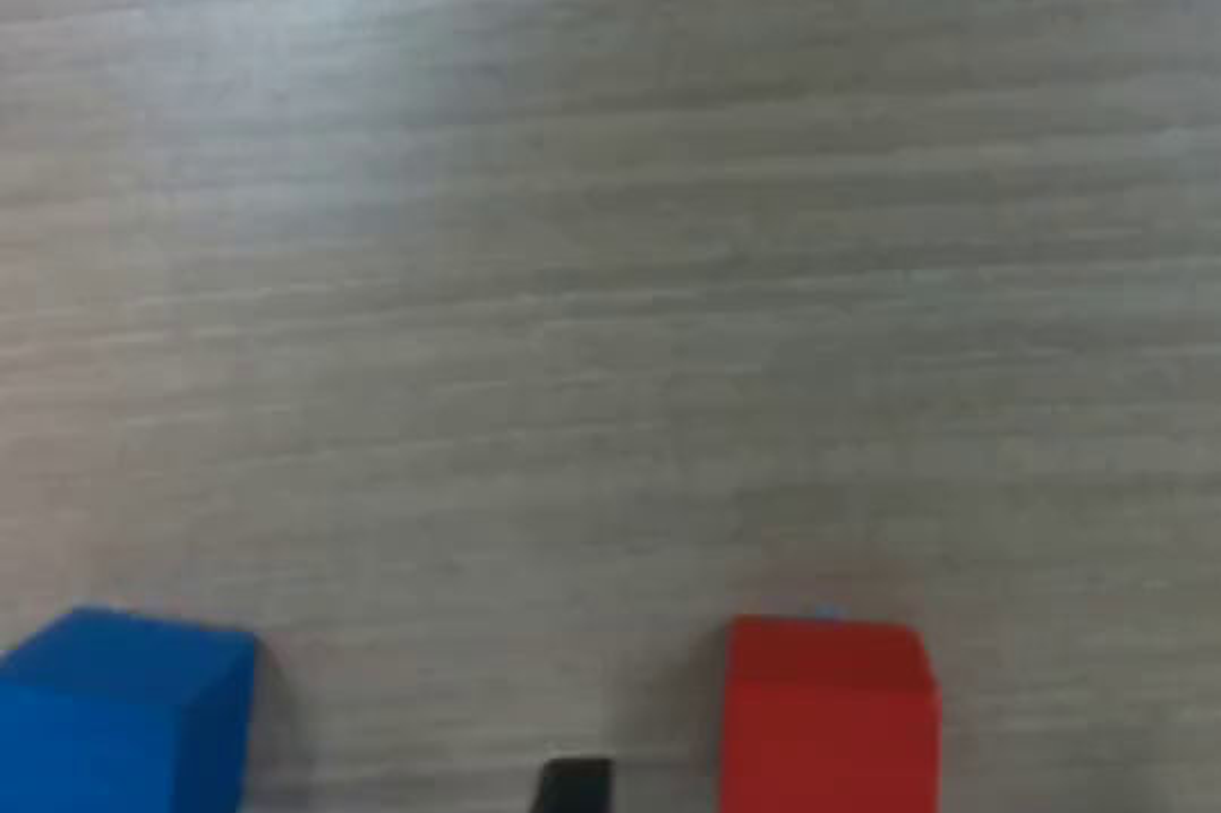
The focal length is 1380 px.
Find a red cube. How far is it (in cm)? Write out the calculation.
Position in the image: (832, 703)
Edge pixels: (723, 732), (938, 732)
Size in pixels = 938 − 723 = 215 px
Physical size ≈ 2.5 cm
Depth = focal length × physical size ÷ size in pixels = 1380 × 2.5 ÷ 215 = 16.0 cm
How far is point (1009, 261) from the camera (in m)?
0.182
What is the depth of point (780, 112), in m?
0.181
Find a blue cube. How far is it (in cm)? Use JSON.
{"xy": [123, 707], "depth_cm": 16.4}
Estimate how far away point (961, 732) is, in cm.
18.7
